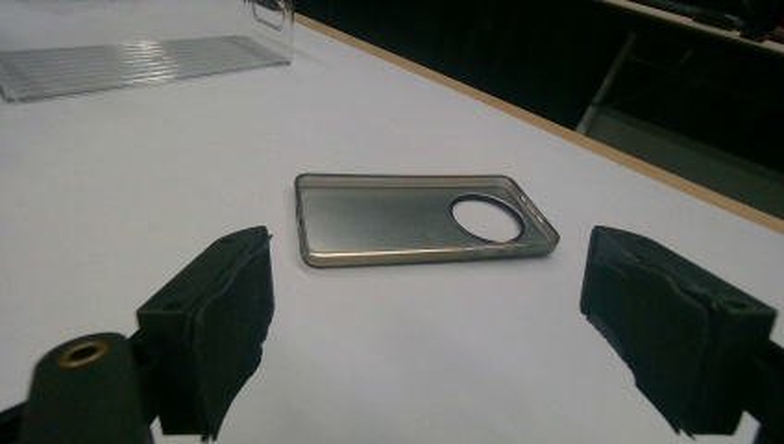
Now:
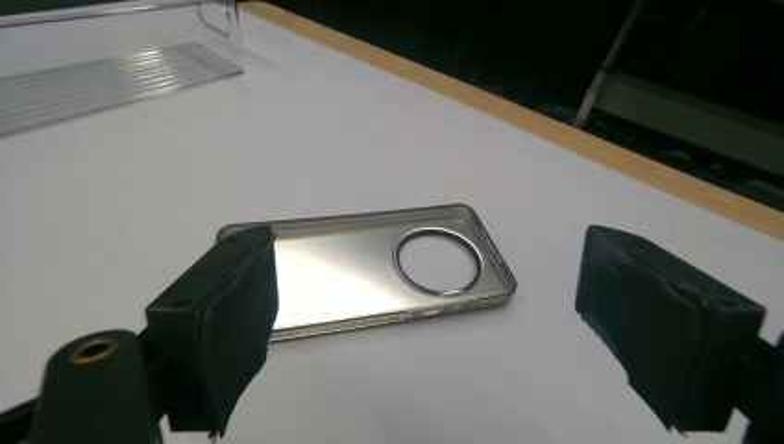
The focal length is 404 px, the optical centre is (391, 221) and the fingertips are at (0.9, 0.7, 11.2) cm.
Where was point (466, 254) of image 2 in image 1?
[510, 216]
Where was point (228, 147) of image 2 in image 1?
[284, 120]
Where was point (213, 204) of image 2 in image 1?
[272, 167]
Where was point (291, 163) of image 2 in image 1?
[344, 136]
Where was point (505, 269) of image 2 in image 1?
[547, 226]
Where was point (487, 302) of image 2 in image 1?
[534, 249]
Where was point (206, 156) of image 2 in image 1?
[264, 125]
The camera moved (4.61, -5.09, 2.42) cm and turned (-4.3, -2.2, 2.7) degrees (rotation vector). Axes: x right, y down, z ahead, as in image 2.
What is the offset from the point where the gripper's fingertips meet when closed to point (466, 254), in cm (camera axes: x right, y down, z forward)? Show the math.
Match in image 1: (510, 216)
Lens distortion: small
Without the rotation = (510, 216) rotated by (4.3, 2.2, -2.7) degrees = (527, 179)
Parallax in y = 179 − 254 = -75 px
Pixels from centre = 179 − 221 = -42 px
Depth = (focal length × move down − pixels from centre × move ahead) / parallax = (404 × (-5.09) − (-42) × 2.42) / (-75) = (-2056.36 − (-101.64)) / (-75) = -1954.72 / (-75) = 26.1 cm
Right of the camera = (x − centre x) × depth / focal length = (466 − 391) × 26.1 / 404 = 4.8 cm
Down from the camera = (y − centre y) × depth / focal length = (254 − 221) × 26.1 / 404 = 2.1 cm
From the fingertips = (right, down, depth) − fingertips = (4.8, 2.1, 26.1) − (0.9, 0.7, 11.2) = (3.9, 1.4, 14.9) cm
Between the fingers? no
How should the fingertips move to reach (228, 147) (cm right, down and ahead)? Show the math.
Match in image 1: (284, 120)
Lens distortion: small
Without the rotation = (284, 120) rotated by (4.3, 2.2, -2.7) degrees = (293, 93)
Parallax in x = 293 − 228 = 65 px
Pixels from centre = 293 − 391 = -98 px
Depth = (focal length × move right − pixels from centre × move ahead) / parallax = (404 × 4.61 − (-98) × 2.42) / 65 = (1862.44 − (-237.16)) / 65 = 2099.6 / 65 = 32.3 cm
Right of the camera = (x − centre x) × depth / focal length = (228 − 391) × 32.3 / 404 = -13.0 cm
Down from the camera = (y − centre y) × depth / focal length = (147 − 221) × 32.3 / 404 = -5.9 cm
From the fingertips = (right, down, depth) − fingertips = (-13.0, -5.9, 32.3) − (0.9, 0.7, 11.2) = (-13.9, -6.6, 21.1) cm
Between the fingers? no
